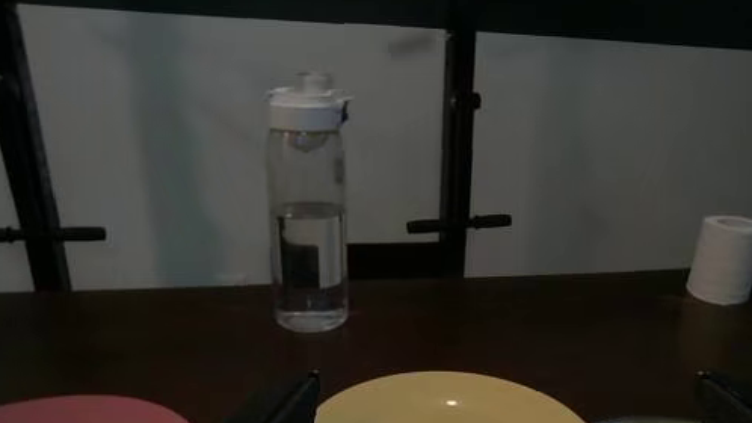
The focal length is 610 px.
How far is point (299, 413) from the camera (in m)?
0.095
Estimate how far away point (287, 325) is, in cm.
59.9
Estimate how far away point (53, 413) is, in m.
0.421
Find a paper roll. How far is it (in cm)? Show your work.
Position in the image: (728, 247)
Edges: (714, 302), (737, 216)
Apparent size = √((737 − 714)² + (302 − 216)²) = 89 px
True size ≈ 10.4 cm
Distance = focal length × true size ÷ apparent size = 610 × 10.4 ÷ 89 = 71.3 cm
